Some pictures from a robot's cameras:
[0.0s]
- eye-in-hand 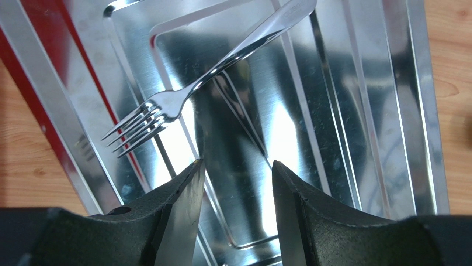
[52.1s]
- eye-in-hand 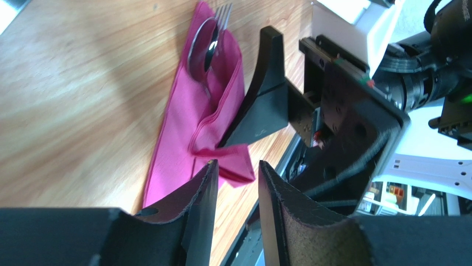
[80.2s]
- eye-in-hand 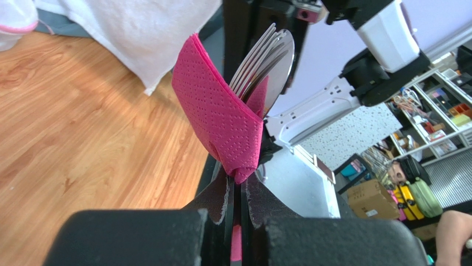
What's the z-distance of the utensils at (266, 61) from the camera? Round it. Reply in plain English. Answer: The utensils at (266, 61) sits about 11 cm away.
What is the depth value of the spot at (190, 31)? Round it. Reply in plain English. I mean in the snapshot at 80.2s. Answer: The camera is 44 cm from the spot at (190, 31).
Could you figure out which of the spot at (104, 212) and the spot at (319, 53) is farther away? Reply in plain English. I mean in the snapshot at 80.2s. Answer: Farther: the spot at (319, 53)
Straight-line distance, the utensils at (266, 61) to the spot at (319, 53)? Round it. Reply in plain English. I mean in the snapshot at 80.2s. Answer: Straight line: 70 cm.
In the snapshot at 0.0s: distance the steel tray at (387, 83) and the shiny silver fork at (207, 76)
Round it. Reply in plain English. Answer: They're about 13 cm apart.
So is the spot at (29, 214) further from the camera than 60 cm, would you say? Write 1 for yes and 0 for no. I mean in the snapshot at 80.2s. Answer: 0
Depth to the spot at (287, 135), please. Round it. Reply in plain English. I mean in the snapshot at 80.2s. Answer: That's 54 cm.
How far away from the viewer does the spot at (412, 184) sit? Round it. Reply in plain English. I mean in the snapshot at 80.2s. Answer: Maybe 354 cm.
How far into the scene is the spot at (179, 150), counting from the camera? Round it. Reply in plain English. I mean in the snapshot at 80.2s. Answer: Around 54 cm.
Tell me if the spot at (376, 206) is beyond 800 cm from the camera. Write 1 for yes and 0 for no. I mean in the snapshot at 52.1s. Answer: 0
